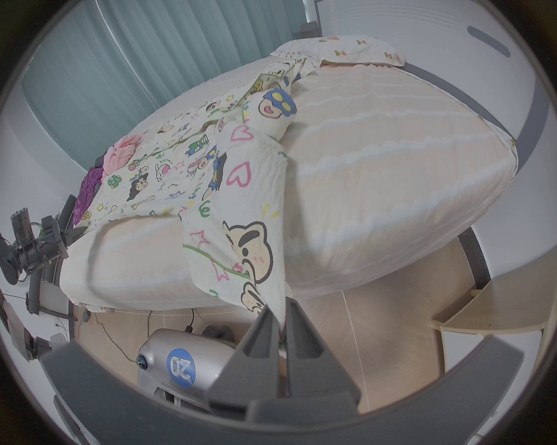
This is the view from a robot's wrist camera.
Depth-wise, the point at (397,184) or the point at (193,132): which comes first? -> the point at (397,184)
Is it the point at (146,166) or the point at (332,176) that's farther from the camera? -> the point at (146,166)
Find the distance between the point at (294,88) and the camera. Use mm. -> approximately 272 mm
